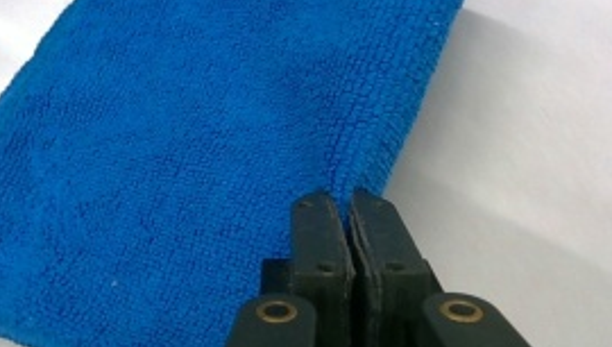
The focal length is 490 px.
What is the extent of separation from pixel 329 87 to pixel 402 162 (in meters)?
0.032

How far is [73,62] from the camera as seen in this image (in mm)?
179

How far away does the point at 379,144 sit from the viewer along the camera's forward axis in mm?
125

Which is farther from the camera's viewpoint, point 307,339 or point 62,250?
point 62,250

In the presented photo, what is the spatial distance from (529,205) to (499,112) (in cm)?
3.1

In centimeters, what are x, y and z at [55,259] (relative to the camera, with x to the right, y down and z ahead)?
(-7.1, 2.4, 13.6)

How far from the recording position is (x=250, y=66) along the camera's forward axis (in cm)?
16.7

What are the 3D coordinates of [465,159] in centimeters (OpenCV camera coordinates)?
(4.7, -0.4, 14.6)

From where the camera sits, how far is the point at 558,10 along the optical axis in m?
0.165

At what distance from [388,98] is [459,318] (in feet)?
0.236

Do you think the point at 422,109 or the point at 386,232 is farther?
the point at 422,109

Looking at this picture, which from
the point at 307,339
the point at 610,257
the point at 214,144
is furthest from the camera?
the point at 214,144

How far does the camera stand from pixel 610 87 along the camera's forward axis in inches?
5.84

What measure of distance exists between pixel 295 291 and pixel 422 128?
3.61 inches

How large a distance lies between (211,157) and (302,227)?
67mm

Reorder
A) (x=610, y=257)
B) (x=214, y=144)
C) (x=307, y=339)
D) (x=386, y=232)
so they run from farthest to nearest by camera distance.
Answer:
(x=214, y=144) > (x=610, y=257) > (x=386, y=232) > (x=307, y=339)

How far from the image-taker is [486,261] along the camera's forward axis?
0.428 ft

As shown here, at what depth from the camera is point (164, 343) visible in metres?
0.114

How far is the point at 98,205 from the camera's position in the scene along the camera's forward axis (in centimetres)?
14.8

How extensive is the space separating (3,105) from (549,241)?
0.179 metres

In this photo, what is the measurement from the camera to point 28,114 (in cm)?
16.7

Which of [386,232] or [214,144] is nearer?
[386,232]

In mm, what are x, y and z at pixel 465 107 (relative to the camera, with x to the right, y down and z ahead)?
(49, -20, 154)
